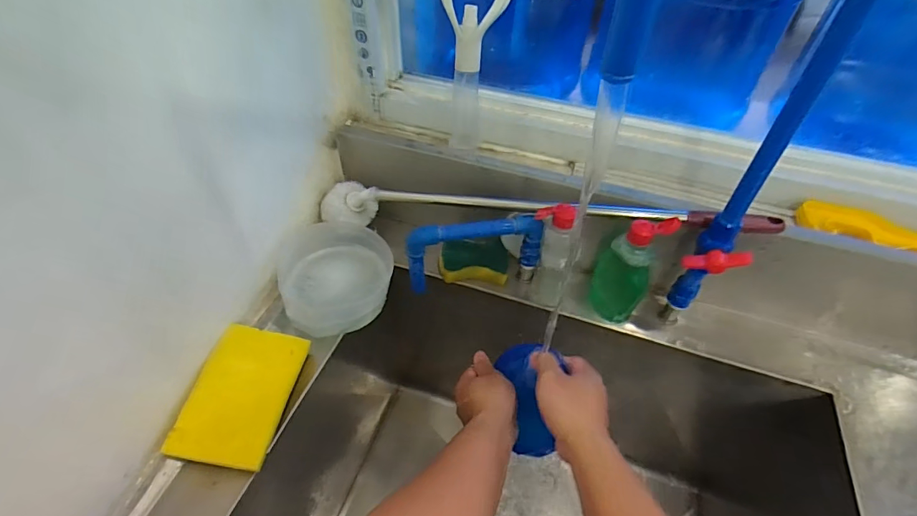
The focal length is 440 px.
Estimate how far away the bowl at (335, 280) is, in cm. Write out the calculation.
Edges: (276, 275), (392, 275)
Physical size ~ 16.1 cm
Apparent size = 392 - 276 = 116 px
Distance from the camera = focal length * physical size / apparent size = 440 * 16.1 / 116 = 61.1 cm
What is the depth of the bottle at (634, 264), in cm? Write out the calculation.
Edges: (667, 218), (615, 323)
Physical size ~ 15.0 cm
Apparent size = sqrt((667 - 615)**2 + (323 - 218)**2) = 117 px
Distance from the camera = focal length * physical size / apparent size = 440 * 15.0 / 117 = 56.4 cm
